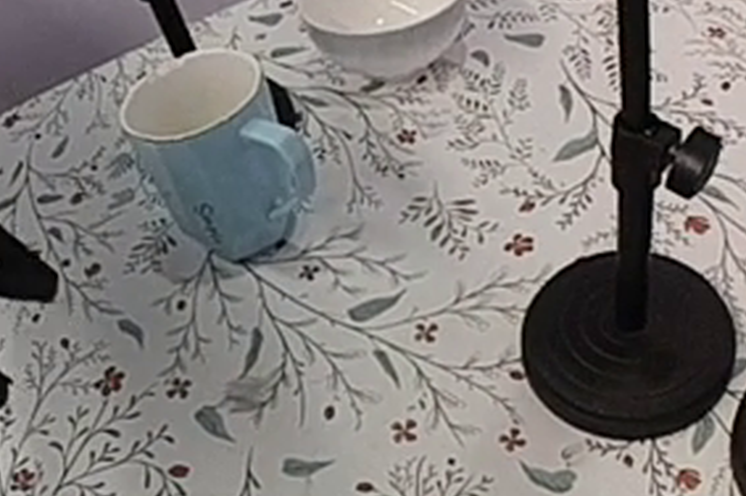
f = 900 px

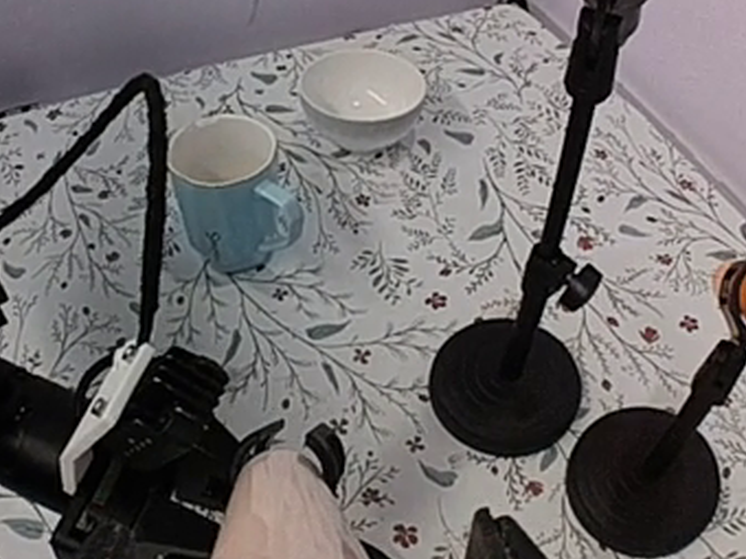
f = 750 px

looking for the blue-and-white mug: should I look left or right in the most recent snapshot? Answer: Left
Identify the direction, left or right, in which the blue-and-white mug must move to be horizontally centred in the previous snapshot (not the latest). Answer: Right
